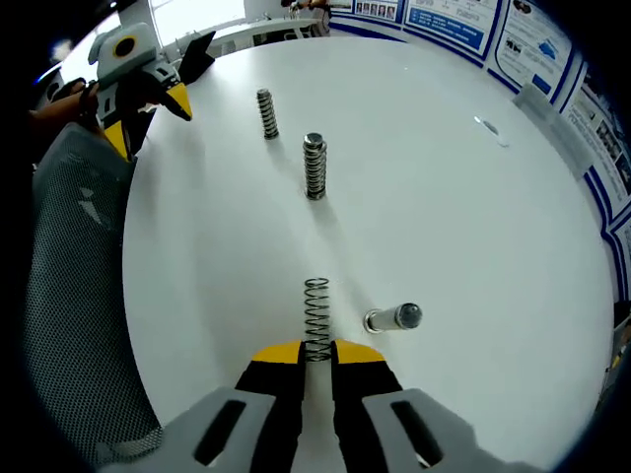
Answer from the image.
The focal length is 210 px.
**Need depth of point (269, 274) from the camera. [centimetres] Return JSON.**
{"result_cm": 14.2}

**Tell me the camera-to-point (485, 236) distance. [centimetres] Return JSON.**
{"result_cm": 15.4}

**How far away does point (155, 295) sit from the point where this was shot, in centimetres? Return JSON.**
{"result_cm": 13.2}

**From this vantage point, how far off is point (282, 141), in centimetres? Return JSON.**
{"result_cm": 19.8}

